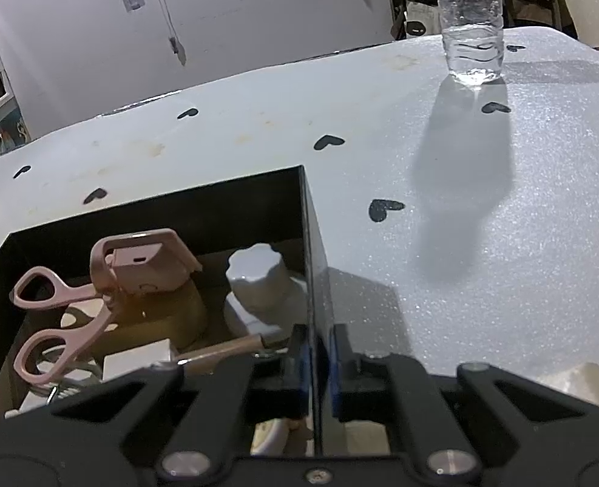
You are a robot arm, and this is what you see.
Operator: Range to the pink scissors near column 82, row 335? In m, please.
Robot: 0.212
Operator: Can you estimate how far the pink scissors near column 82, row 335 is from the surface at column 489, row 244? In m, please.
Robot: 0.229
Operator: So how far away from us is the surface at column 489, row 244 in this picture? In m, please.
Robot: 0.245
